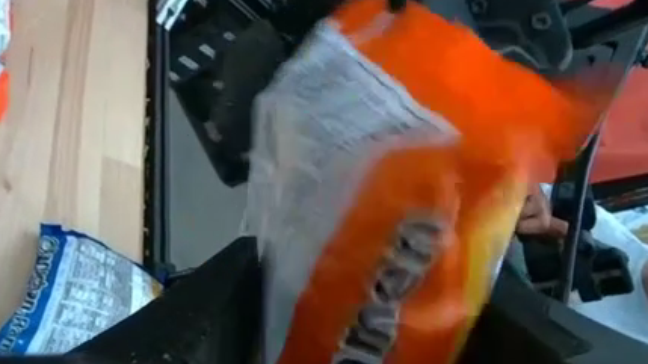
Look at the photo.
In terms of distance to the camera, between the spot at x=79, y=268 and the spot at x=346, y=239 the larger belongs to the spot at x=79, y=268.
The distance from the camera to the spot at x=635, y=15 is 16 cm.
The z-distance from the camera to the spot at x=627, y=142 is 180 cm.
As the crow flies, the spot at x=627, y=142 to the spot at x=17, y=165 is 196 cm.
The range from the camera to the spot at x=469, y=168 is 7 cm.
